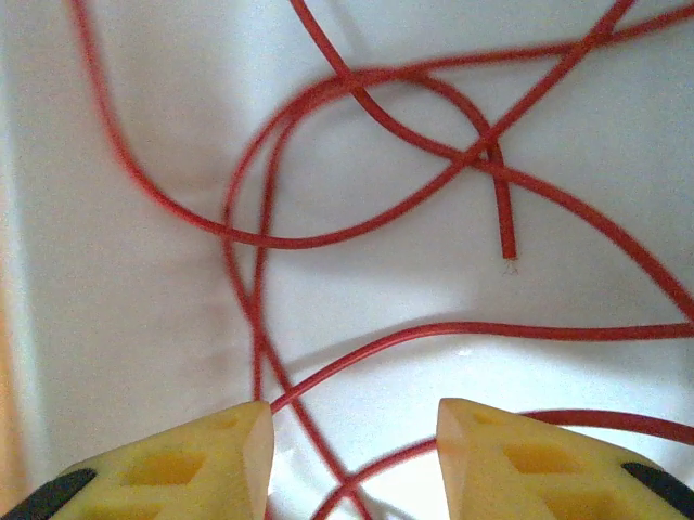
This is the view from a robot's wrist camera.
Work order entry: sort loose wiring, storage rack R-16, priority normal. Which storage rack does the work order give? R-16
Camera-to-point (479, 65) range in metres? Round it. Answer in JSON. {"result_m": 0.10}
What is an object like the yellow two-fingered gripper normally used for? It is used for grasping and holding objects.
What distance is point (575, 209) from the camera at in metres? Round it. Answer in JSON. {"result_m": 0.10}
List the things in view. Red cable, yellow gripper fingers, white surface
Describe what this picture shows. Loops of thin red cable cross each other on a white surface, with two yellow gripper fingers at the bottom of the view.
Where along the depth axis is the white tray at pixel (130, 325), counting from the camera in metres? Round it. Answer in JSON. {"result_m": 0.10}
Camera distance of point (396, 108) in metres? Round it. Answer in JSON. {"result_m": 0.11}
